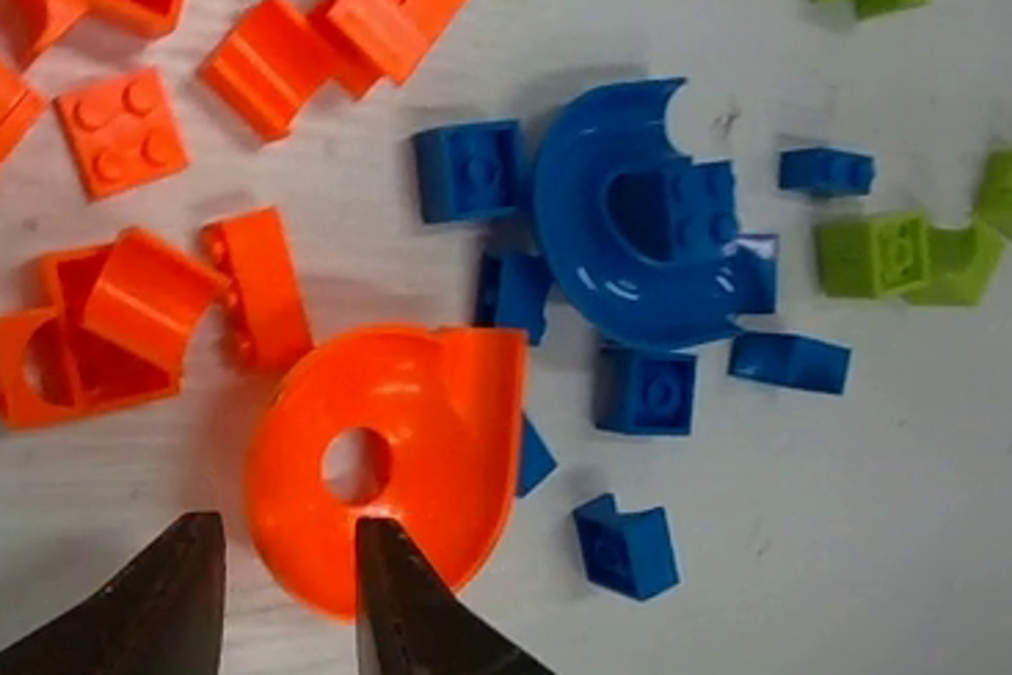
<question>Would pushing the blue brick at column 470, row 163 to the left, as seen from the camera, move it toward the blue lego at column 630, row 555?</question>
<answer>no</answer>
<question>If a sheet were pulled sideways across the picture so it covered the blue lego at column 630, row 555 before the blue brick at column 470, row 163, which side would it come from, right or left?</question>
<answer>right</answer>
